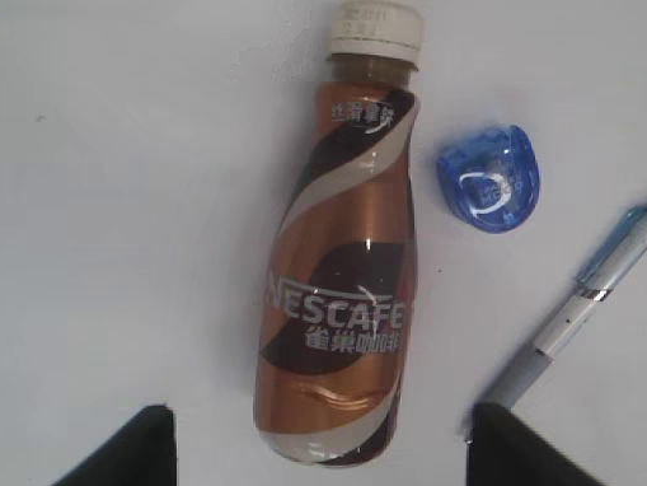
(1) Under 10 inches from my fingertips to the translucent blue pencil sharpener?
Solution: Yes.
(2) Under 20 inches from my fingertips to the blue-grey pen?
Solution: Yes.
